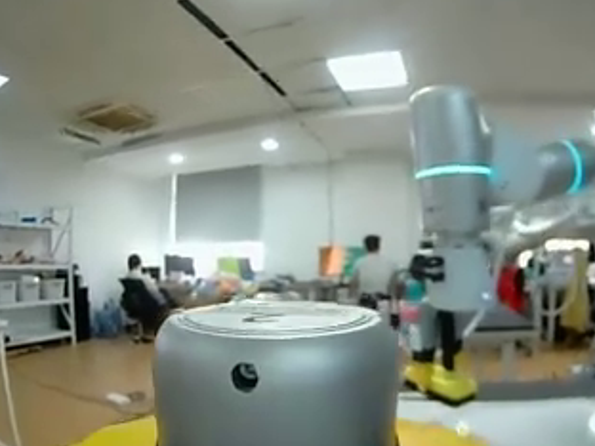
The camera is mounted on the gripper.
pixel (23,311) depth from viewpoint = 389 cm
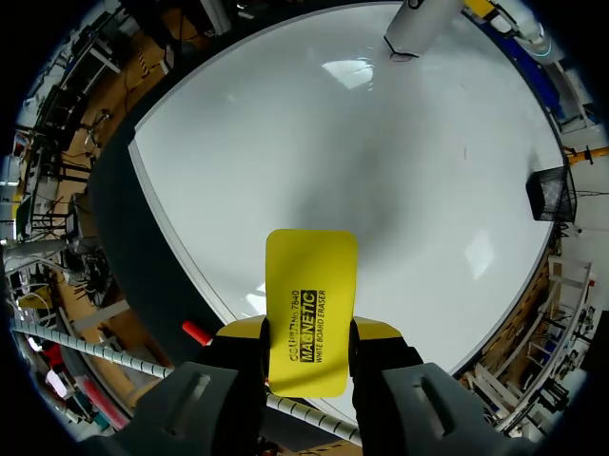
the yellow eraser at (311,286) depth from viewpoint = 10 cm
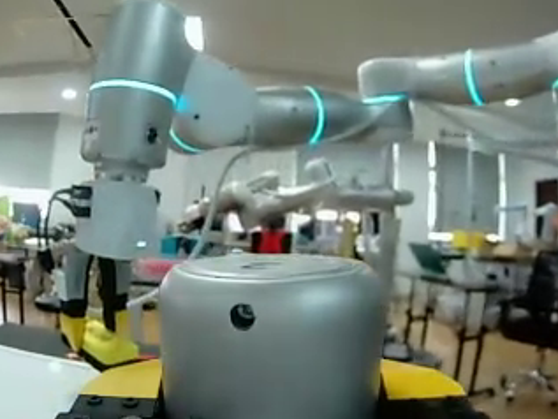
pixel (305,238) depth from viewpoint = 486 cm
